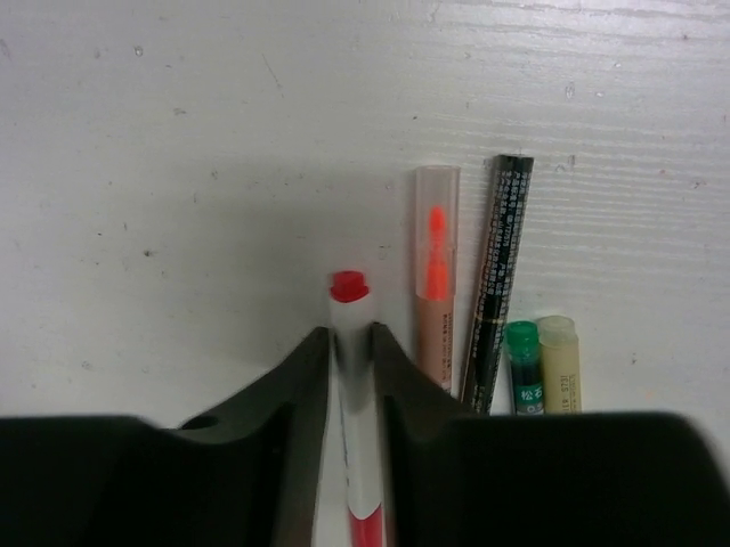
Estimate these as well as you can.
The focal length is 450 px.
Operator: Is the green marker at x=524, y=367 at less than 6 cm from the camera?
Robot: No.
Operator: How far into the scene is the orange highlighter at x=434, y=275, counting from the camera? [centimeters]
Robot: Roughly 13.6 cm.
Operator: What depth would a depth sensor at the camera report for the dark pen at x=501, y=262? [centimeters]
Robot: Roughly 13.2 cm.
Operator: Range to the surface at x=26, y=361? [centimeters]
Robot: Roughly 17.4 cm.
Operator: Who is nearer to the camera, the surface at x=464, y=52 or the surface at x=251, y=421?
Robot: The surface at x=251, y=421.
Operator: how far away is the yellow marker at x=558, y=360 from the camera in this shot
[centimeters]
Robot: Roughly 14.0 cm.
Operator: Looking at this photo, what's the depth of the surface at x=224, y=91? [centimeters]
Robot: Roughly 13.3 cm.
